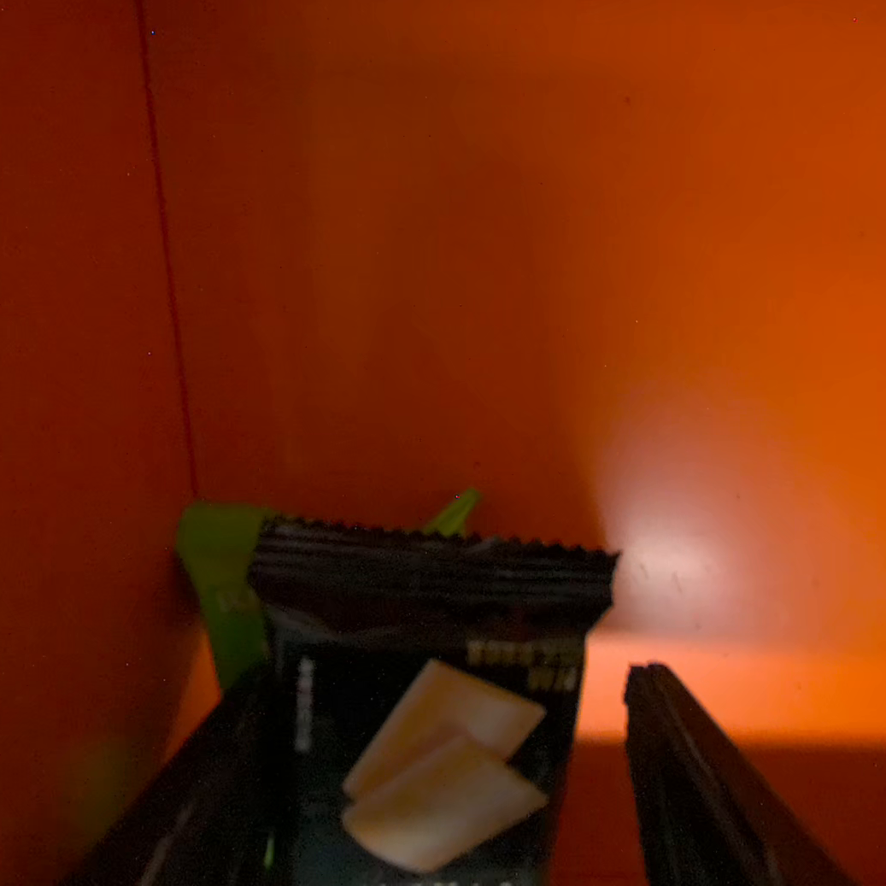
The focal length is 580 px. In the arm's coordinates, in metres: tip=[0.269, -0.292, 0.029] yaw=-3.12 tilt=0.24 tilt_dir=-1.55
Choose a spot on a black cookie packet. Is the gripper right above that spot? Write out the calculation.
Black cookie packet: pixel (426, 659)
Where the gripper would land: (458, 688)
Gap right in the image ≈ -0.004 m
Gap up in the image ≈ 0.020 m
Image right, in the arm's axes = (cos(yaw), sin(yaw)) = (cos(-3.12), sin(-3.12)) = (-1.000, -0.022)
Image up, in the arm's axes = (-sin(yaw), cos(yaw)) = (0.022, -1.000)
Move = gap right × image right + gap up × image up = -0.004 × (-1.000, -0.022) + 0.020 × (0.022, -1.000) = (0.004, -0.020) m
Goal = tip + move = (0.269, -0.292) + (0.004, -0.020) = (0.273, -0.312) m
Distance to move = √(0.004² + (-0.020)²) = 0.02040 m
Lined up (within 0.02 m)? 0.02040 ≥ 0.02, so no
